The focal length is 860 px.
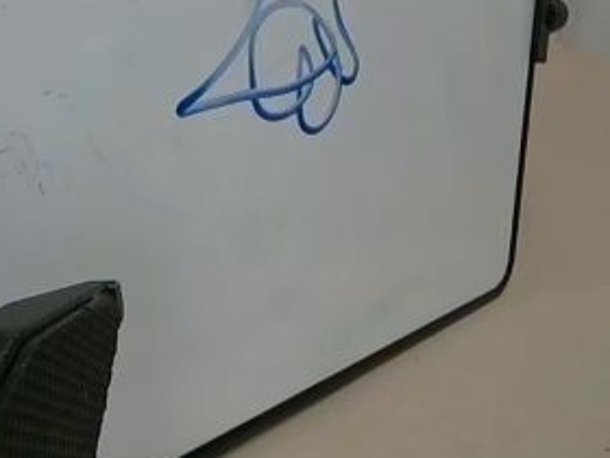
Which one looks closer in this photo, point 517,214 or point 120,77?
point 120,77

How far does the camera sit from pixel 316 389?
0.258 metres

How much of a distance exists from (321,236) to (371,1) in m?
0.064

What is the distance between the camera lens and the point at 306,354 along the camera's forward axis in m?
0.241

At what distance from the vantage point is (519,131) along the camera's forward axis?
310 millimetres

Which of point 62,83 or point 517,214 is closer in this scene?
point 62,83

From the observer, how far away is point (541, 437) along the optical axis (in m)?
0.251

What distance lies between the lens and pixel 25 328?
3.22 inches

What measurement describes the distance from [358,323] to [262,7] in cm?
10.2

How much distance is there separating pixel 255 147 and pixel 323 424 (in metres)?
0.086

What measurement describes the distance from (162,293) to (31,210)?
0.041m

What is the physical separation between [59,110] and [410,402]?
145mm

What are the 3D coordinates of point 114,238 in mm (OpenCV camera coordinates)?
(-39, 2, 179)

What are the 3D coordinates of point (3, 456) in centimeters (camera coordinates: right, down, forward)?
(-2.5, 1.9, 7.0)

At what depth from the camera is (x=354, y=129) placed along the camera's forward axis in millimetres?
235

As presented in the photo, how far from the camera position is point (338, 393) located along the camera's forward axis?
0.258 metres

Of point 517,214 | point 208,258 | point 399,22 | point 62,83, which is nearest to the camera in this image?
point 62,83

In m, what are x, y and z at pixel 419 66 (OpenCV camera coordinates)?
(0.034, -0.048, 0.253)

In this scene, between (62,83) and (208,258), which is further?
(208,258)

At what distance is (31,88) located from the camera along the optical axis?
157mm

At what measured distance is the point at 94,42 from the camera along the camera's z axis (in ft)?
0.543

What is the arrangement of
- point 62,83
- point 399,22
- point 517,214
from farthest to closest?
point 517,214 → point 399,22 → point 62,83

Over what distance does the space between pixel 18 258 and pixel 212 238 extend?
0.051 m
